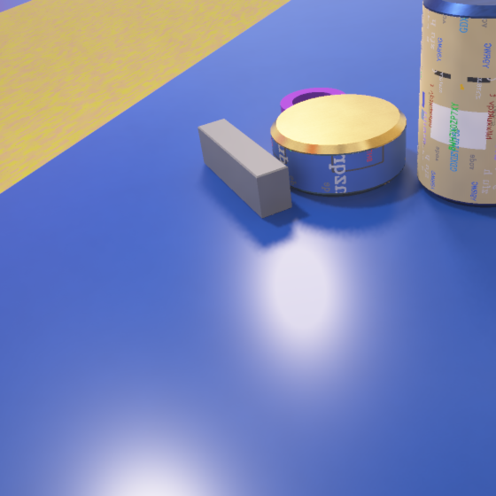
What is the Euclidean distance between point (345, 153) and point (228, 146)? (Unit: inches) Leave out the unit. 3.0
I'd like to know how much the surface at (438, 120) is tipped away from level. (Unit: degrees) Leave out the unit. 90
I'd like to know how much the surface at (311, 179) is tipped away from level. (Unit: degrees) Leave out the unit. 90
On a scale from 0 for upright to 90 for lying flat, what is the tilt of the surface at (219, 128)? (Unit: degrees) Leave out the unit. 90
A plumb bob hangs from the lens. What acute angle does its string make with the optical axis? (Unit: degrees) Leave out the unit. 56
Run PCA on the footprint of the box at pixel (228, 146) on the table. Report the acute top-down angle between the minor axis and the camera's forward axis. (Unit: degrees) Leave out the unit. 64
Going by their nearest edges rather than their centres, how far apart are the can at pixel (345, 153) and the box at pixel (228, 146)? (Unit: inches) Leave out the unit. 0.3
